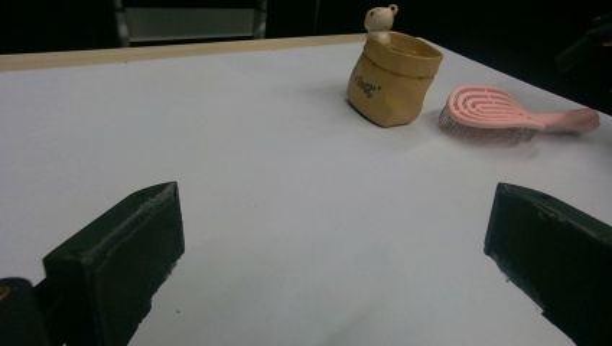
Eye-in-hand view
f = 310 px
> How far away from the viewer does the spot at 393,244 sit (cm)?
Roughly 21.1 centimetres.
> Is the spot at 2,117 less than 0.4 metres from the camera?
Yes.
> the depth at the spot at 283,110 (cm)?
Roughly 32.3 centimetres.
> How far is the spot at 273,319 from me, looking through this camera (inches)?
Roughly 6.2 inches.
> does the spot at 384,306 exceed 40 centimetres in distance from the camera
No.
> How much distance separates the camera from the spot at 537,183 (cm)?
Roughly 30.5 centimetres.
